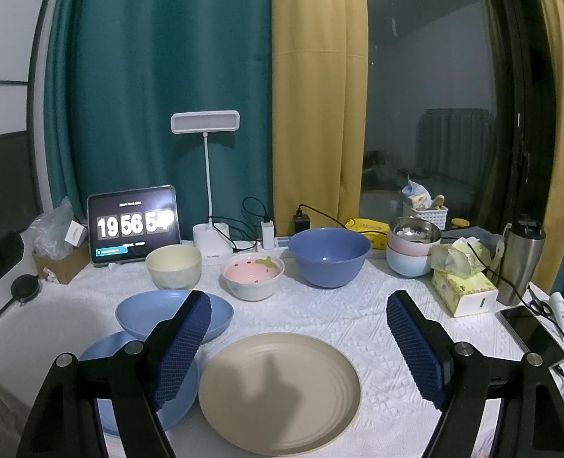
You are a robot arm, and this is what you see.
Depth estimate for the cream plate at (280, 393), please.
29.6 cm from the camera.
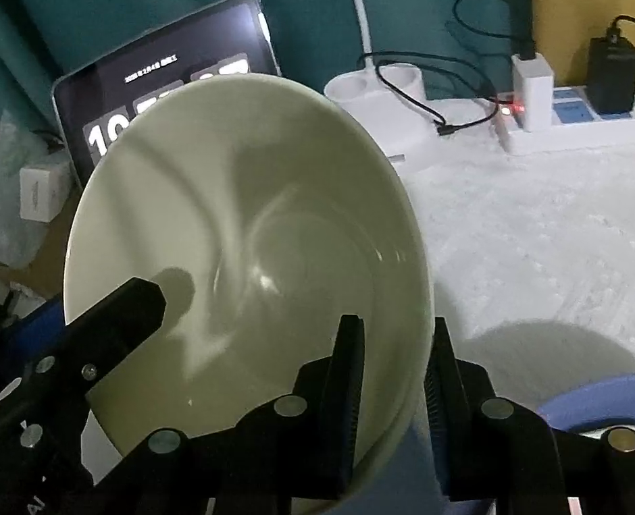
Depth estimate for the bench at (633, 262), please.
24.2 cm from the camera.
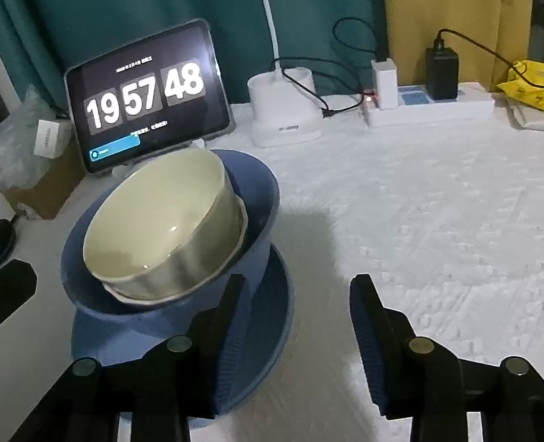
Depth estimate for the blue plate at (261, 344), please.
21.8 cm from the camera.
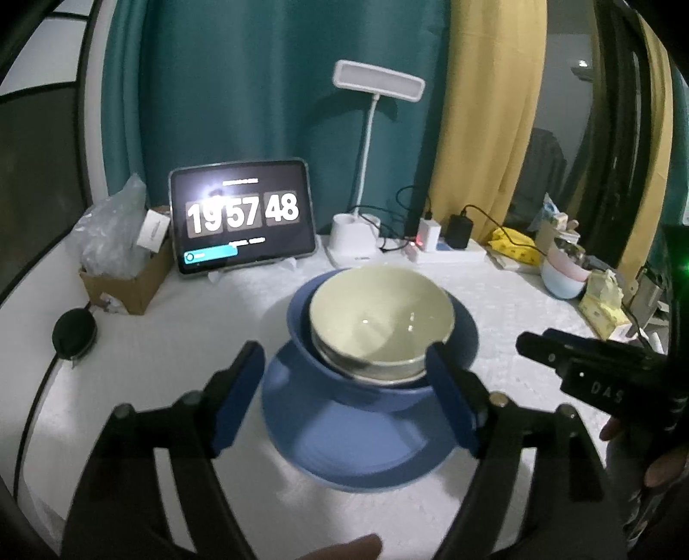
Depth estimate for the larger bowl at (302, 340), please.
19.7 cm from the camera.
